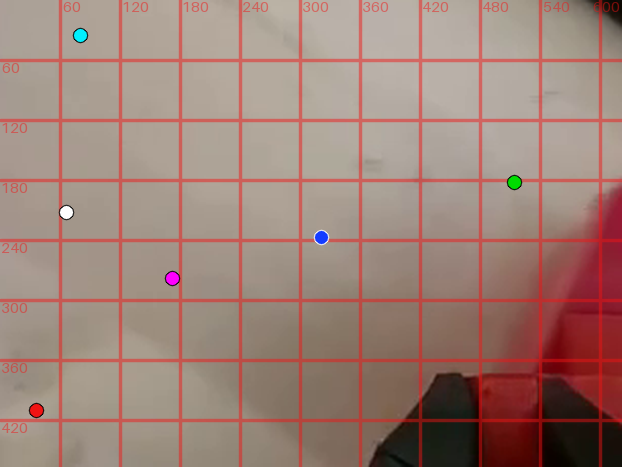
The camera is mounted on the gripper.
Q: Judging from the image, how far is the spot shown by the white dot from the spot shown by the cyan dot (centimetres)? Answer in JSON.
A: {"value_cm": 5.2}
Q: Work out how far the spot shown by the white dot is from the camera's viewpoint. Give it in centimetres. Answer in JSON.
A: {"value_cm": 21.1}
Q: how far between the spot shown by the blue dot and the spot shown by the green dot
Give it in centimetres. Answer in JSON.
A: {"value_cm": 6.0}
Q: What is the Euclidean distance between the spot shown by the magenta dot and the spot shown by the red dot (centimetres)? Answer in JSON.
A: {"value_cm": 5.5}
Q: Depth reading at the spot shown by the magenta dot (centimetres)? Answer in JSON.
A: {"value_cm": 20.6}
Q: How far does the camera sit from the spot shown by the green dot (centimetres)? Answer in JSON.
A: {"value_cm": 19.3}
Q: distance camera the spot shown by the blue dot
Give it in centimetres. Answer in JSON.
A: {"value_cm": 20.0}
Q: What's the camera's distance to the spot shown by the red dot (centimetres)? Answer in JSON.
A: {"value_cm": 20.9}
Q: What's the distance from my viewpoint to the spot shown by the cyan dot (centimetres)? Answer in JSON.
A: {"value_cm": 21.3}
